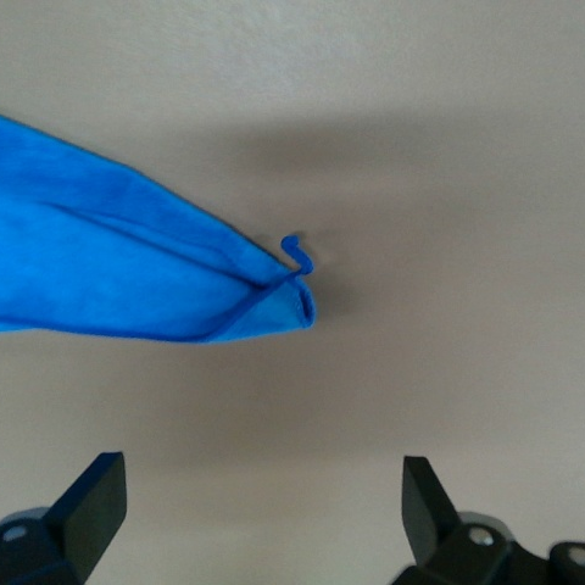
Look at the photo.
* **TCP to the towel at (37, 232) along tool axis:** 15.1 cm
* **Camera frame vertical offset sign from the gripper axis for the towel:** up
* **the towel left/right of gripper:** left
